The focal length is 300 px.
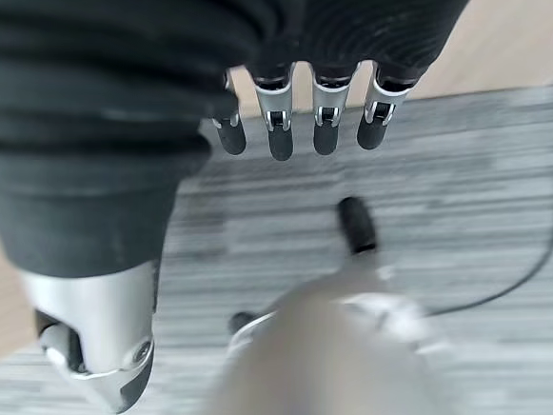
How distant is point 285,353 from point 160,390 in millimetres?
692

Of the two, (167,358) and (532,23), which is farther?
(167,358)

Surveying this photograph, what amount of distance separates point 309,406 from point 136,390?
0.427 feet

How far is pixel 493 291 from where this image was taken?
0.59m

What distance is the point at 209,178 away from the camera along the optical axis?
66.4cm

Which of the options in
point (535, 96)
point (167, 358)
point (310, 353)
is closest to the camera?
point (310, 353)

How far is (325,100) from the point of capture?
149mm

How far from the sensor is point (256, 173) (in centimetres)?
64.6

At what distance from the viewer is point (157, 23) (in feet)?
0.14

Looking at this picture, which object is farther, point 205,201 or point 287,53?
point 205,201

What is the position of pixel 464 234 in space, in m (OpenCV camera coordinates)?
(0.362, 0.053, 0.590)

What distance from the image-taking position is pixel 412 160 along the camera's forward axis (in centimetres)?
59.5

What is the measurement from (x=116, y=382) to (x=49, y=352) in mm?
22

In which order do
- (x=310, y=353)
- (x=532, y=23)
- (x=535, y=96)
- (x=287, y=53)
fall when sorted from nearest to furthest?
(x=287, y=53) → (x=310, y=353) → (x=532, y=23) → (x=535, y=96)

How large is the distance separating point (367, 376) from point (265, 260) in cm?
45.8

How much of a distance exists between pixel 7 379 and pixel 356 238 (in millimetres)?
1073

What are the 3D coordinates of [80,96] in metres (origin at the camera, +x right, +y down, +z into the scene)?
(-0.028, -0.016, 0.043)

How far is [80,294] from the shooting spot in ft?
0.20

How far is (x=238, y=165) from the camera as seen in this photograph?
2.136ft

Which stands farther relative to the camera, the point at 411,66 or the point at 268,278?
the point at 268,278

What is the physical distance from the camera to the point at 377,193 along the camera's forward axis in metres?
0.61

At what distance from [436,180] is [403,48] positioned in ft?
1.92

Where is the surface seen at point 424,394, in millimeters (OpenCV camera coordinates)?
(104, 131, 208)
